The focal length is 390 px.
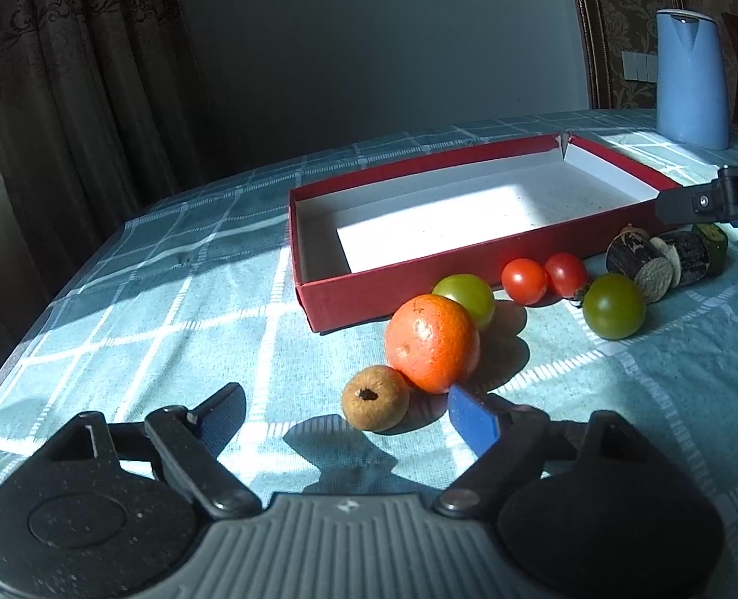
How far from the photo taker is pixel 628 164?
297mm

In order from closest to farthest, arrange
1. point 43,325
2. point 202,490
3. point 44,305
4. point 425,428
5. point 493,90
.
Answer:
point 202,490
point 425,428
point 43,325
point 44,305
point 493,90

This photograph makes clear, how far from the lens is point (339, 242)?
12.40 inches

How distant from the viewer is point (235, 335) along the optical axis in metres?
0.24

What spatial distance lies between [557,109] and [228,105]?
1087 millimetres

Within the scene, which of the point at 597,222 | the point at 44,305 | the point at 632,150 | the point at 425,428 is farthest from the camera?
the point at 44,305

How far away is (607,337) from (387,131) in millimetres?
1140

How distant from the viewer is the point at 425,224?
315mm

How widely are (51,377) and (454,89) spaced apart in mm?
1197

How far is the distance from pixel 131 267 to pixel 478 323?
0.38m

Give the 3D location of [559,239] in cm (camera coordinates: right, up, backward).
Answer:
(11.8, 3.7, -21.6)

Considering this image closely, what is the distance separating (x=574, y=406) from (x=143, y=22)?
1.34 metres

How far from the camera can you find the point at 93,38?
62.3cm

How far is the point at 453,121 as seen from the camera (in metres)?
1.10

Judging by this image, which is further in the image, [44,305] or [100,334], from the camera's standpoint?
[44,305]

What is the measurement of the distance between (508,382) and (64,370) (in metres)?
0.32

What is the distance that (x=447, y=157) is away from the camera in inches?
14.62

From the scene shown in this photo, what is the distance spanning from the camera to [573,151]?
0.37m

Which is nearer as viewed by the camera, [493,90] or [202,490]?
[202,490]

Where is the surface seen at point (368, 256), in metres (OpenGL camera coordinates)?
(0.000, 0.032, -0.287)

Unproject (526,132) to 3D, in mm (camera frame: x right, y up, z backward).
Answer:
(253, 263, -539)

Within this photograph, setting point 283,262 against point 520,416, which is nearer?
point 520,416

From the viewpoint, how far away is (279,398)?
188mm
